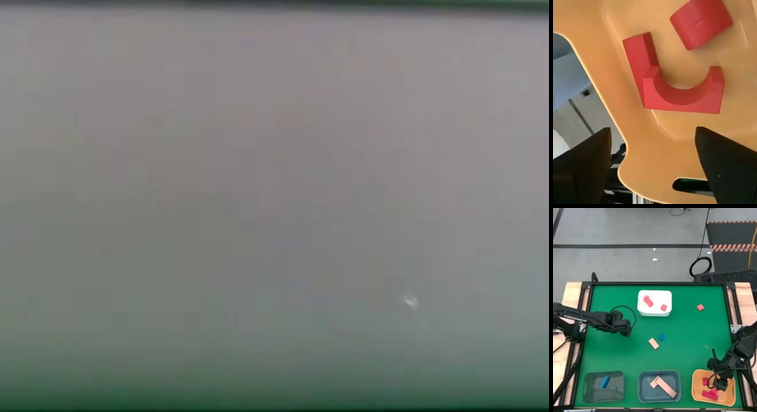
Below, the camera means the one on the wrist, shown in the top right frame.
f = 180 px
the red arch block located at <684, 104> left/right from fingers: 32 millimetres right.
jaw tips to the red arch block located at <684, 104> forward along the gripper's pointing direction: 55 millimetres.
